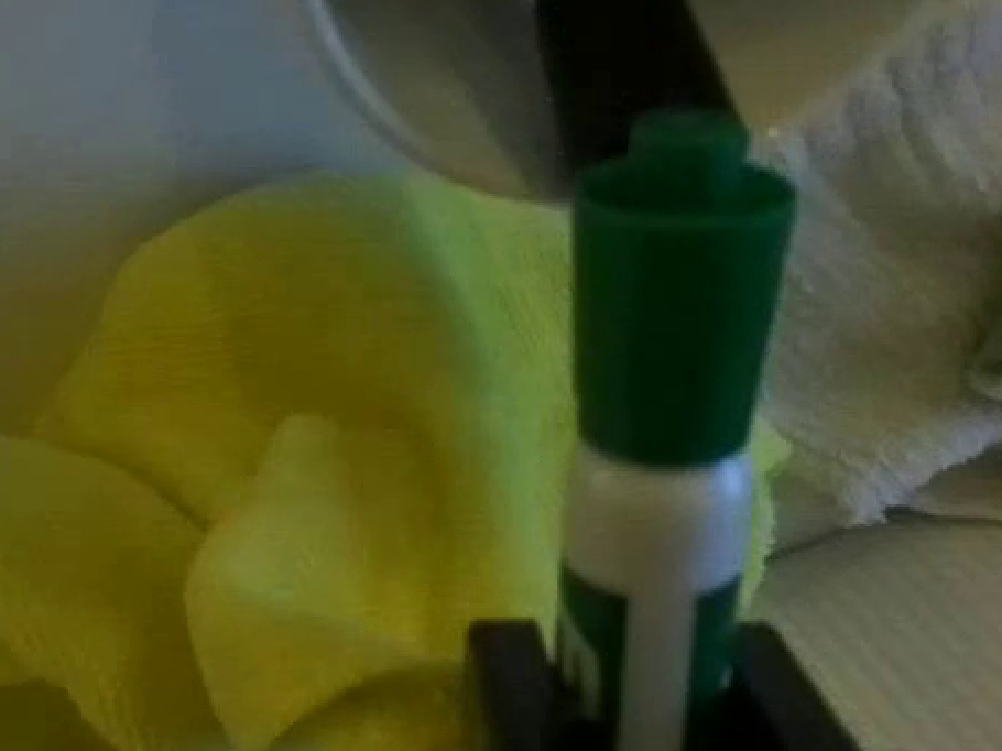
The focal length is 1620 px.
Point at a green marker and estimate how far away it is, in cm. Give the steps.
Position in the image: (685, 214)
Edges: (567, 512), (745, 537)
Size in pixels = sqrt((745 - 567)^2 + (537 - 512)^2) = 180 px
Actual size ≈ 1.5 cm
Depth = focal length * actual size / size in pixels = 1620 * 1.5 / 180 = 13.5 cm
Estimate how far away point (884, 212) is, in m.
0.335
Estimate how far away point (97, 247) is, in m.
0.283
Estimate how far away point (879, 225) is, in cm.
33.8
